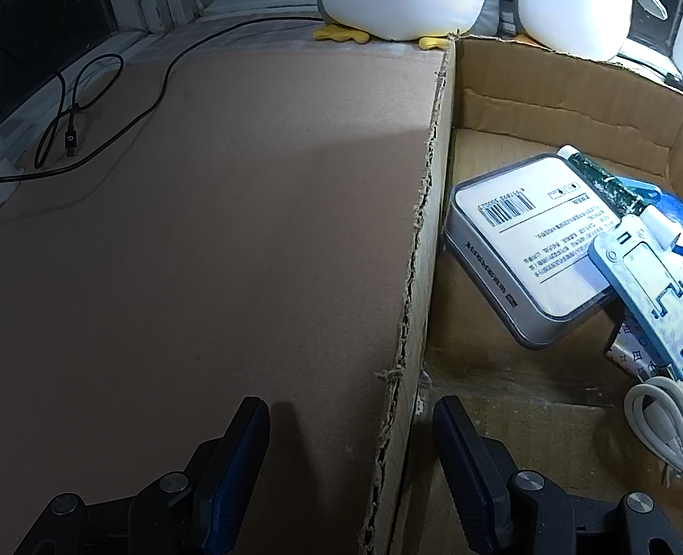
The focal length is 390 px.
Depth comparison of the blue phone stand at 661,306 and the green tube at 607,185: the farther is the green tube.
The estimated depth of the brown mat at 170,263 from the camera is 17.9 cm.
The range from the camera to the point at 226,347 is 15.0 cm.
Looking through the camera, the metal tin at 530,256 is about 13.0 cm away.
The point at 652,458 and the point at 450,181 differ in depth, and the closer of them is the point at 652,458.
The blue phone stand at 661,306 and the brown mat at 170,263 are 21.3 cm apart.
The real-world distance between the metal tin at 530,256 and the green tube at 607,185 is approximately 6.4 cm.
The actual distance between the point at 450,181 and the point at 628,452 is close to 15.0 cm.
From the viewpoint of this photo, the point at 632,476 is 9.8 cm away.
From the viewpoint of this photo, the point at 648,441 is 9.9 cm away.
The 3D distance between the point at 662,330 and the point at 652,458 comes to 4.9 cm.
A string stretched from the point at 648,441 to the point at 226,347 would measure 16.6 cm.
